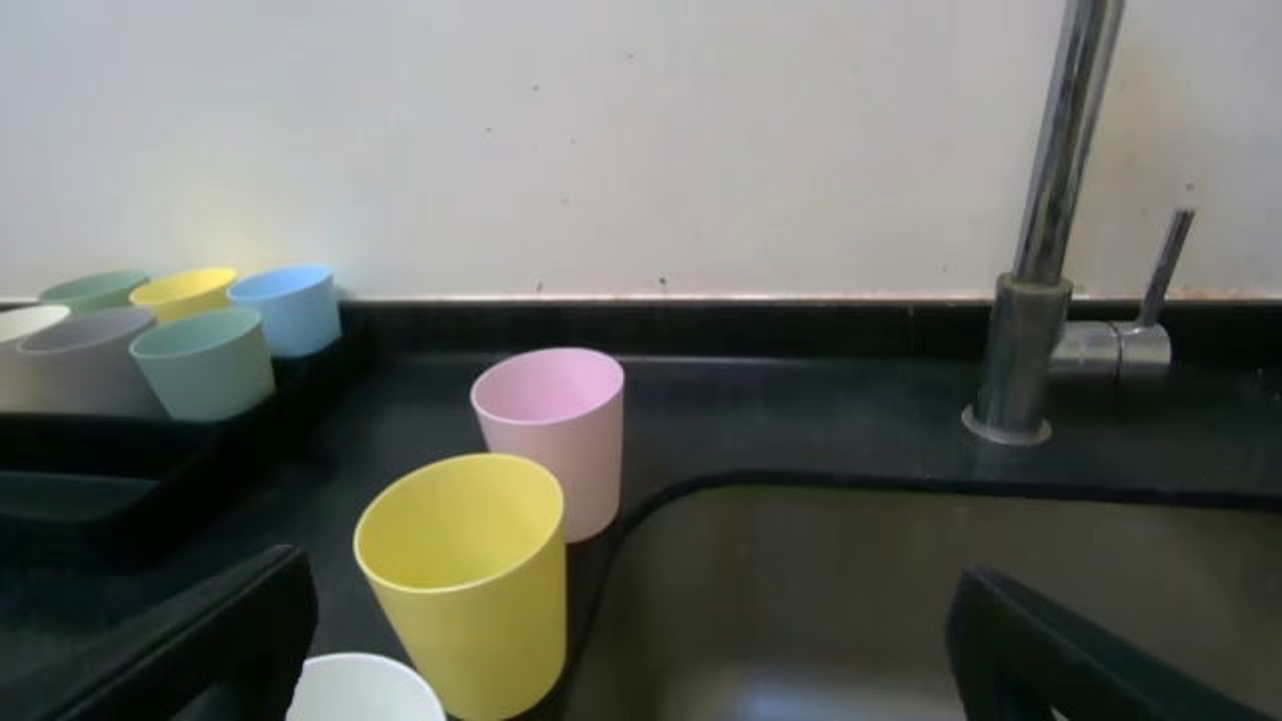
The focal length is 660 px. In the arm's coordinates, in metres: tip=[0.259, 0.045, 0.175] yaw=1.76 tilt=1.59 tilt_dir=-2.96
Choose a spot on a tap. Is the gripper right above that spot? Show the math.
Tap: at (1058, 199)
Going straight down, the gripper lands: below the picture
Gap right in the picture ≈ 0.212 m
Gap up in the picture ≈ 0.267 m
Picture right, in the arm's axes = (cos(yaw), sin(yaw)) = (cos(1.76), sin(1.76)) = (-0.188, 0.982)
Picture up, in the arm's axes = (-sin(yaw), cos(yaw)) = (-0.982, -0.188)
Move = gap right · picture right + gap up · picture up = 0.212 · (-0.188, 0.982) + 0.267 · (-0.982, -0.188) = (-0.302, 0.158) m
New position = tip + move = (0.259, 0.045) + (-0.302, 0.158) = (-0.043, 0.203) m
Distance to move = √((-0.302)² + 0.158²) = 0.341 m
Lined up (within 0.02 m)? 0.341 ≥ 0.02, so no
